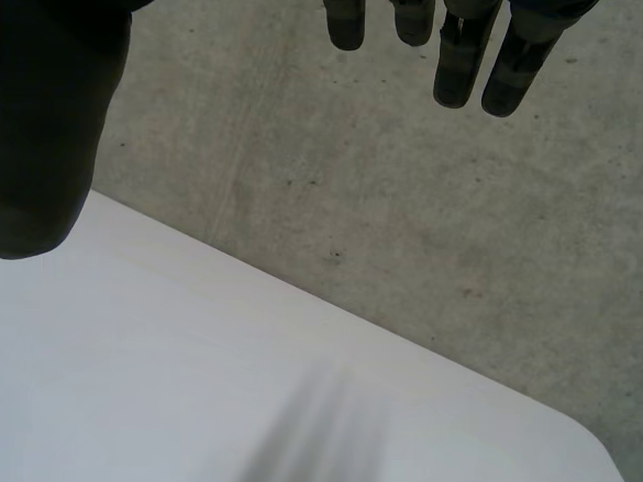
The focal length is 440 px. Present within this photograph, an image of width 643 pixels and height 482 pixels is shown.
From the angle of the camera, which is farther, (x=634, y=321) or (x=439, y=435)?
(x=634, y=321)

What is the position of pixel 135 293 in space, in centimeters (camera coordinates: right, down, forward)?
(-21.5, 6.1, 50.0)

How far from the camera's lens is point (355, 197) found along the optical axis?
655 mm

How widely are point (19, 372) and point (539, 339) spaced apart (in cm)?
62.1

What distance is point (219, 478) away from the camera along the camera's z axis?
12.44 inches

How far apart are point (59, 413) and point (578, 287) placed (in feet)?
2.028

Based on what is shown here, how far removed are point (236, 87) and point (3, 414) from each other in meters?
0.528

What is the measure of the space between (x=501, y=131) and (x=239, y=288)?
1.391 ft

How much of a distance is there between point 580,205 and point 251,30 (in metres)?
0.534

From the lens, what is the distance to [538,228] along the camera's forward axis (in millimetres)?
597

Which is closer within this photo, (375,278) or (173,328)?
(173,328)

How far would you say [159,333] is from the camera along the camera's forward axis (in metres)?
0.448

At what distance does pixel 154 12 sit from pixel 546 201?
0.662 meters

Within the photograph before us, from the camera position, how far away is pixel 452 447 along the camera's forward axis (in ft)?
1.498

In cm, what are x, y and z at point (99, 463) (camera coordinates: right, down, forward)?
(-15.0, 15.1, 29.1)

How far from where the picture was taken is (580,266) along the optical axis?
591 millimetres

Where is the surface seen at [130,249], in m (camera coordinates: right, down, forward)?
(-0.269, 0.012, 0.604)

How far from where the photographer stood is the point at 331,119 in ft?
2.107

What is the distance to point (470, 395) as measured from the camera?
22.75 inches

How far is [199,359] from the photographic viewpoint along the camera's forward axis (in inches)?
17.09

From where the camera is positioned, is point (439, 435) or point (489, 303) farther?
point (489, 303)

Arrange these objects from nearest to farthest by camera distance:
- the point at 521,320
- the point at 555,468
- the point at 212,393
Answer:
1. the point at 212,393
2. the point at 555,468
3. the point at 521,320

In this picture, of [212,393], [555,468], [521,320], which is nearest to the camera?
[212,393]
